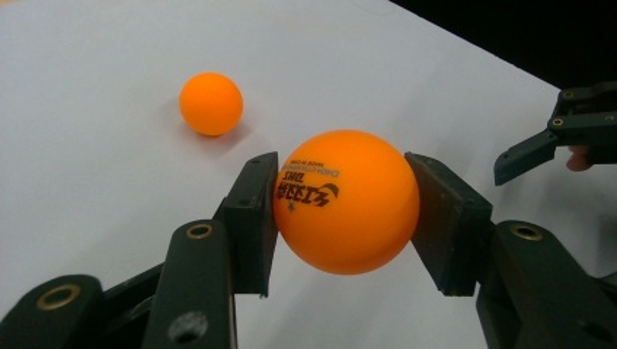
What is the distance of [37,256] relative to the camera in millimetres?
156

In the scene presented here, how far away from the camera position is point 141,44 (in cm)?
25.3

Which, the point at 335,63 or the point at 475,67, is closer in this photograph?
the point at 335,63

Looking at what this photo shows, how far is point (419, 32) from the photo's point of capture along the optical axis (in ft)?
1.15

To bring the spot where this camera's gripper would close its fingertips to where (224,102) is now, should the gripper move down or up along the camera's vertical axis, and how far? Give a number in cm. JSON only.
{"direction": "up", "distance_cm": 4.7}

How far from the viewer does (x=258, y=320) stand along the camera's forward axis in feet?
0.53

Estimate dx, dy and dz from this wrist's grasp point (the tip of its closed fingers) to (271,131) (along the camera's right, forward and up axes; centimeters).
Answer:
(-3.7, 12.0, 3.3)

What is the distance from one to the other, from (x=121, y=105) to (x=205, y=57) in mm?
79

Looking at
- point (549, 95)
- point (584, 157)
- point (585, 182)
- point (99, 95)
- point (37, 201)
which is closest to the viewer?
point (37, 201)

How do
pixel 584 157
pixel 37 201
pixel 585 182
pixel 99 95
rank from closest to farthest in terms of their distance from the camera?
pixel 37 201 → pixel 584 157 → pixel 99 95 → pixel 585 182

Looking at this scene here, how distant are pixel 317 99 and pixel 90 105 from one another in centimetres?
16.3

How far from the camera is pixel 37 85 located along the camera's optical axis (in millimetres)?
211

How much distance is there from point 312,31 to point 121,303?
302mm

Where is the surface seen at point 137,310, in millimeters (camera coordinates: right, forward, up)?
(-35, 65, -28)

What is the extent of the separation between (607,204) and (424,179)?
0.28m

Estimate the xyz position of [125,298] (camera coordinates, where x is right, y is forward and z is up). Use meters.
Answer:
(-0.038, 0.065, -0.026)

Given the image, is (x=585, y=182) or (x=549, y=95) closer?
(x=585, y=182)

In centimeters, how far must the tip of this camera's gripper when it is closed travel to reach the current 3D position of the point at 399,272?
10.9

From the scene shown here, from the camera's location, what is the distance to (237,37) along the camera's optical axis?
0.28 metres

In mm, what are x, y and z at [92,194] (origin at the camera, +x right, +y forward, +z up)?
(-124, 179, -11)

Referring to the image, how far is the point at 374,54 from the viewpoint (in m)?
0.31

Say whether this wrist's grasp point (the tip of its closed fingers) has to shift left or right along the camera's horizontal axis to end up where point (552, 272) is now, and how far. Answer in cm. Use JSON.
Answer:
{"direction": "right", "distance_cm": 3.5}

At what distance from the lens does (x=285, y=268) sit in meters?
0.18

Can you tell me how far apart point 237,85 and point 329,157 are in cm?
18.8

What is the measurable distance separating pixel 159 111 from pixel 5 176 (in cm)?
9.1

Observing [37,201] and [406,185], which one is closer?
[406,185]

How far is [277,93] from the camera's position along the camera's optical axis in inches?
10.00
